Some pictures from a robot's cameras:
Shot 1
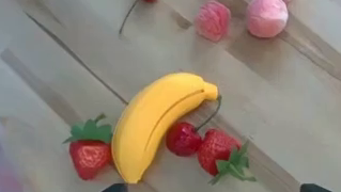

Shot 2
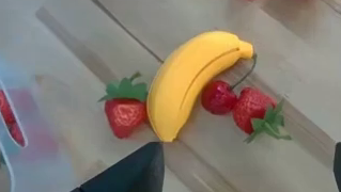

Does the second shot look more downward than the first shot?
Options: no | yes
yes
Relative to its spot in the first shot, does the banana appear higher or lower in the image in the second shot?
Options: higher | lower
higher
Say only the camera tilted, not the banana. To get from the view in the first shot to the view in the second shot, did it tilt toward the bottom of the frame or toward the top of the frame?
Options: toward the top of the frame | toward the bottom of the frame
toward the bottom of the frame
